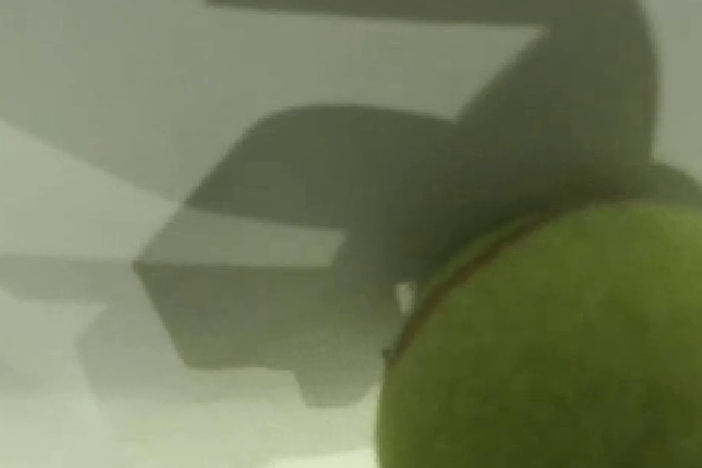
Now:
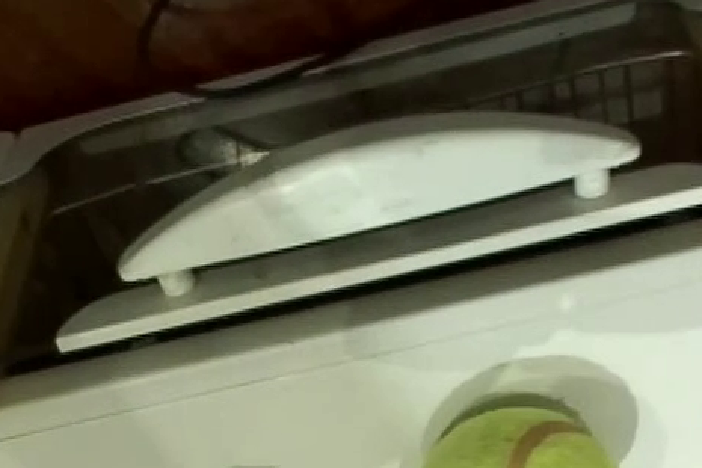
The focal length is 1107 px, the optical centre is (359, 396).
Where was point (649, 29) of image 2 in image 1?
out of view
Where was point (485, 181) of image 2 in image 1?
out of view
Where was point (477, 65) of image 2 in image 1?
out of view
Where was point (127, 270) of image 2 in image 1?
out of view
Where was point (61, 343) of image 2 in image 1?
out of view
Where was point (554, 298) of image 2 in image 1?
out of view
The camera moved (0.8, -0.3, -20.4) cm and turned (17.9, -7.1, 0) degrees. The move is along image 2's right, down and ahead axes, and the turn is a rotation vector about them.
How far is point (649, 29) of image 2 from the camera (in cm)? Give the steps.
In image 1: out of view, so can't triangulate
Depth ≈ 41.9 cm
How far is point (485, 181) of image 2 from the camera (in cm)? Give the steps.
In image 1: out of view, so can't triangulate
Depth ≈ 30.0 cm
